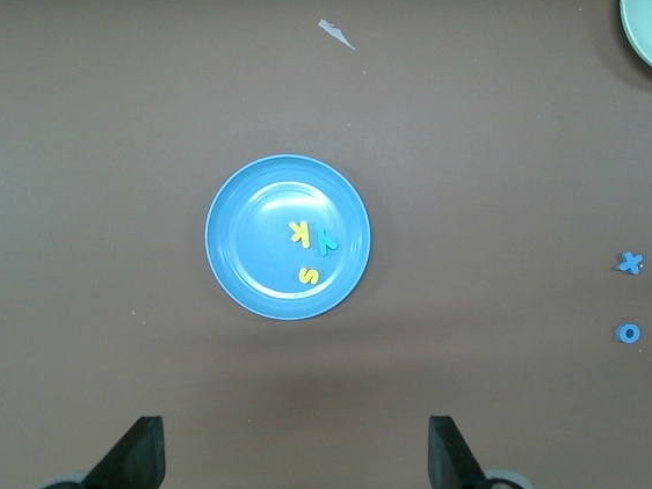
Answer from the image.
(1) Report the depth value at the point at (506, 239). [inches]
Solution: Estimated at 21.8 inches.
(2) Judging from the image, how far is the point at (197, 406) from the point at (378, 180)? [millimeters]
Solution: I get 368 millimeters.
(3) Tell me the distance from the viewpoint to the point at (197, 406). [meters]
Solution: I'd estimate 0.570 meters.
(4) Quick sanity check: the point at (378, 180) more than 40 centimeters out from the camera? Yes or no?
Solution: Yes.
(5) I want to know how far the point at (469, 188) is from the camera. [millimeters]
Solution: Estimated at 553 millimeters.
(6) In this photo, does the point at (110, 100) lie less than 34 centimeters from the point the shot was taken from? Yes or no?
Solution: No.
